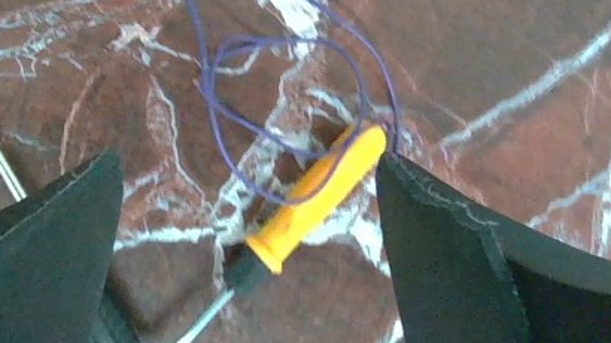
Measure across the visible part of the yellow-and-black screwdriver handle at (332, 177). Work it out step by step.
Physical size ≈ 7.1 cm
Edge pixels: (261, 258), (377, 127)
Size in pixels = √((377 - 261)² + (258 - 127)²) = 175 px
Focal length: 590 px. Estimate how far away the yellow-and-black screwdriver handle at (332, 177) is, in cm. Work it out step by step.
Distance = focal length × physical size / size in pixels = 590 × 7.1 / 175 = 23.9 cm
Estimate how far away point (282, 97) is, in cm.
24.3
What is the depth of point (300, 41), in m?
0.245
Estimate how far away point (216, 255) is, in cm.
23.7
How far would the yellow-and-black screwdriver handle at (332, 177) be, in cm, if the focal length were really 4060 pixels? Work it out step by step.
Distance = focal length × physical size / size in pixels = 4060 × 7.1 / 175 = 164.7 cm
